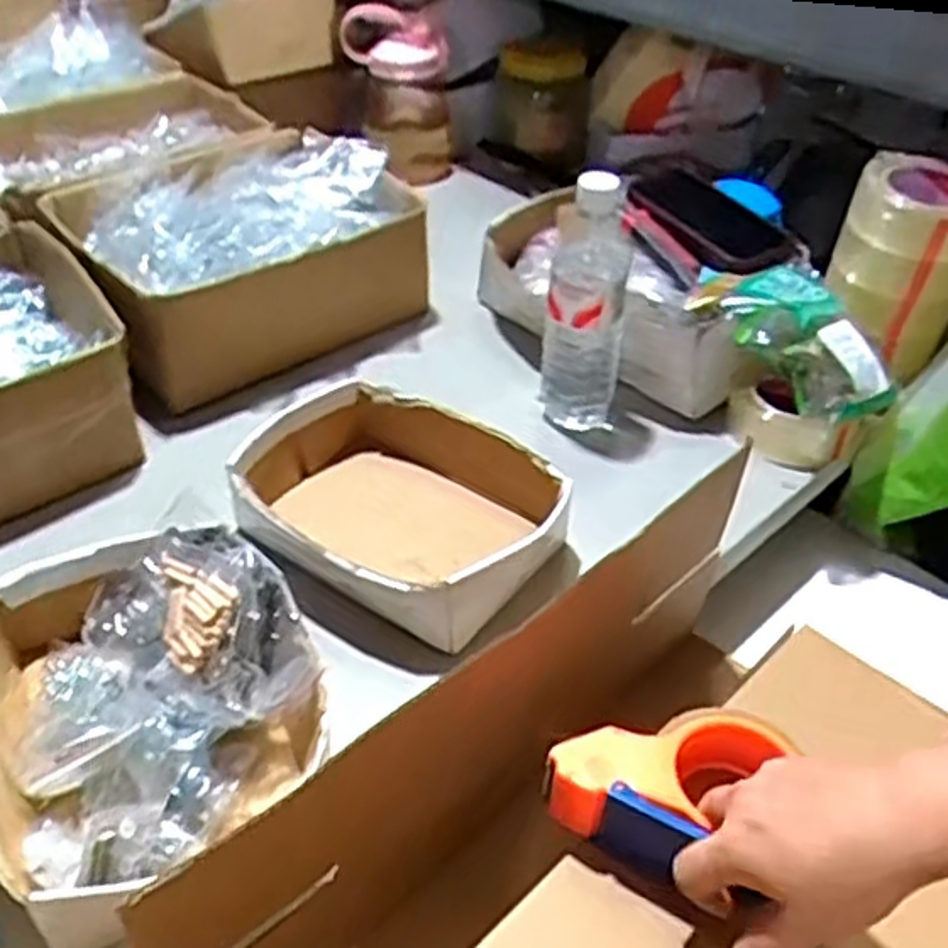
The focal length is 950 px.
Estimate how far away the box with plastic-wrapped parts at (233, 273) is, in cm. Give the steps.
Endpoints: (117, 313), (412, 189)
True size ≈ 34.7 cm
Apparent size = √((412 − 117)² + (313 − 189)²) = 320 px
Distance from the camera = focal length × true size / apparent size = 950 × 34.7 / 320 = 103.0 cm
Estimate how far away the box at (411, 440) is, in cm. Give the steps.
Endpoints: (268, 419), (532, 576)
True size ≈ 24.2 cm
Apparent size = √((532 − 268)² + (576 − 419)²) = 307 px
Distance from the camera = focal length × true size / apparent size = 950 × 24.2 / 307 = 74.9 cm
